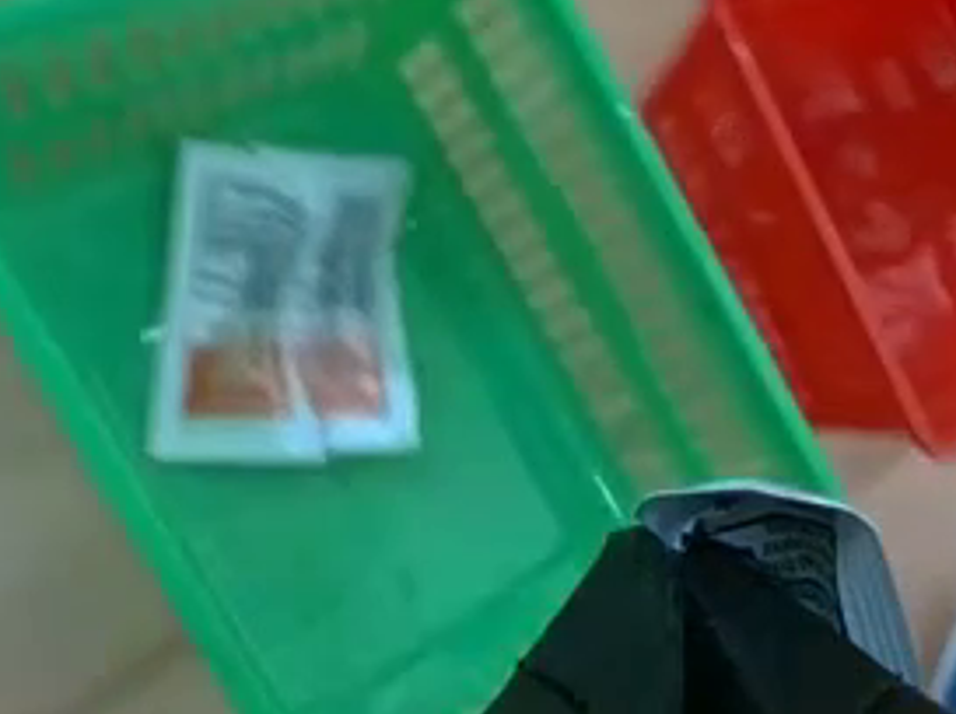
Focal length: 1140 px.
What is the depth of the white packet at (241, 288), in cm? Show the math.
True size ≈ 6.3 cm
Opposite edges: (235, 459), (247, 151)
Size in pixels = √((247 − 235)² + (459 − 151)²) = 308 px
Depth = focal length × true size ÷ size in pixels = 1140 × 6.3 ÷ 308 = 23.3 cm
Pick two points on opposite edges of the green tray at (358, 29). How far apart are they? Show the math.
True size ≈ 11.2 cm
Opposite edges: (81, 449), (633, 117)
Size in pixels = √((633 − 81)² + (449 − 117)²) = 644 px
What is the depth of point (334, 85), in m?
0.245
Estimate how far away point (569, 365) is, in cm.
25.5
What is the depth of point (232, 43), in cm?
20.9
